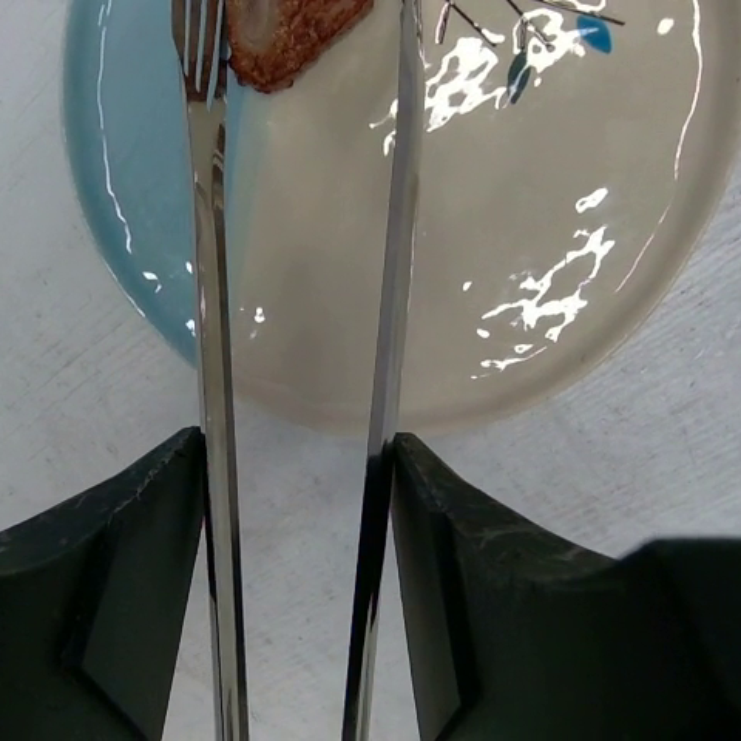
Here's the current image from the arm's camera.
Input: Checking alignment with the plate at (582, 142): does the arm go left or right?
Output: Right
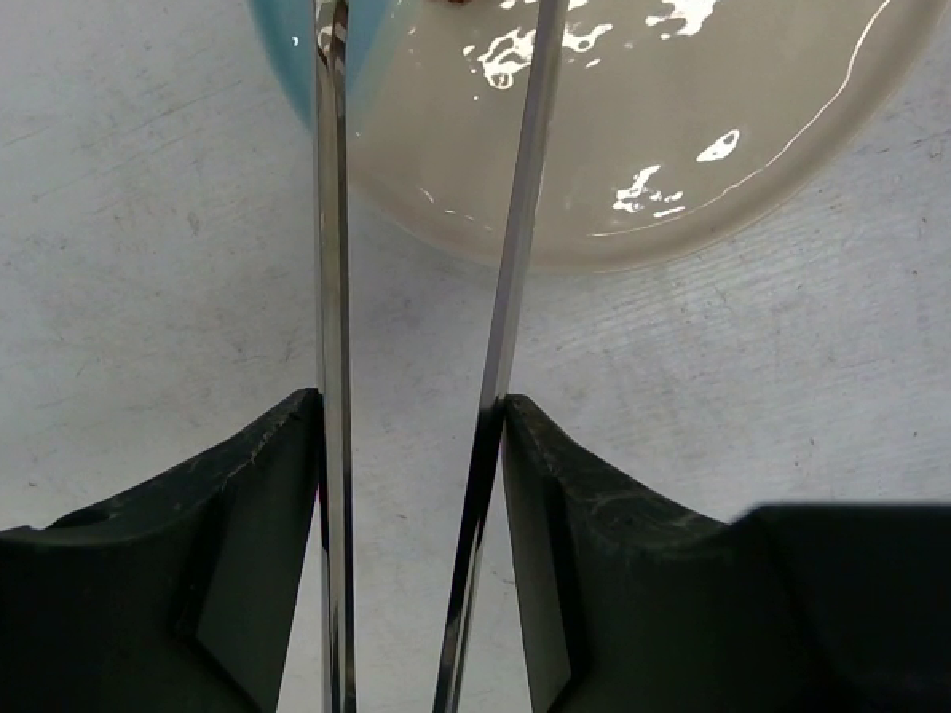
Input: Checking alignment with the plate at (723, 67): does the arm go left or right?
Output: Right
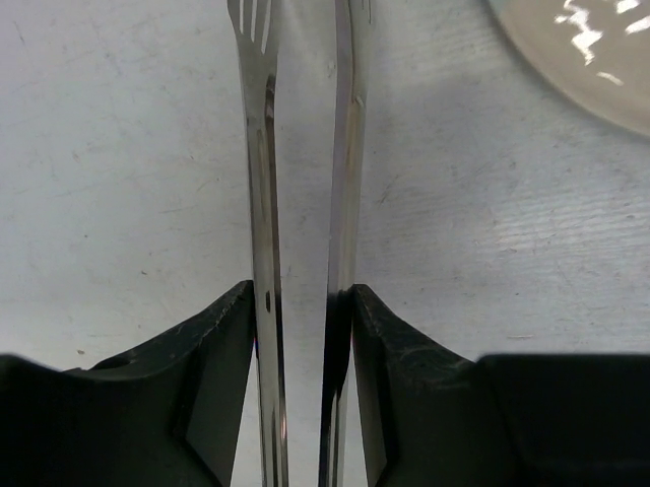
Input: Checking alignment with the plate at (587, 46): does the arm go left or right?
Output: Right
